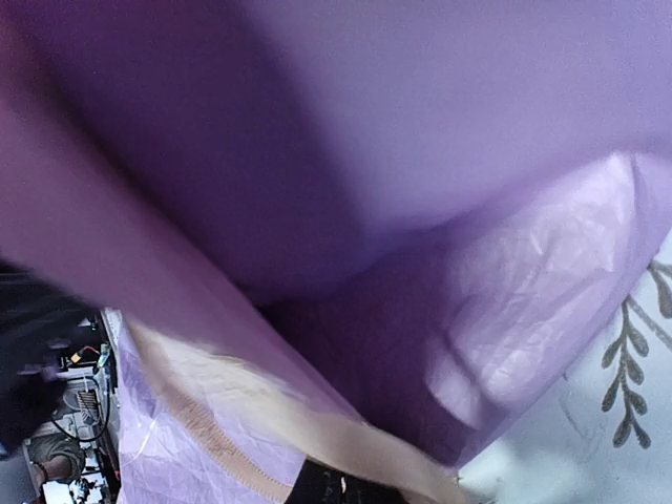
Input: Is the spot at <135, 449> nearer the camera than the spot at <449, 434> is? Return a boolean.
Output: False
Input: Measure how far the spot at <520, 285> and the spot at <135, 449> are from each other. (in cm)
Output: Estimated: 18.9 centimetres.
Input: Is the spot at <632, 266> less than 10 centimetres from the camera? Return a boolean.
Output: True
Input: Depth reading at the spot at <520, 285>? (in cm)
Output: That's 6.3 centimetres.
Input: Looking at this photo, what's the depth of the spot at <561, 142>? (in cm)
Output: Roughly 5.6 centimetres.
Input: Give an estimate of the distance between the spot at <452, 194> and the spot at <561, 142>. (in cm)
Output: 2.5 centimetres
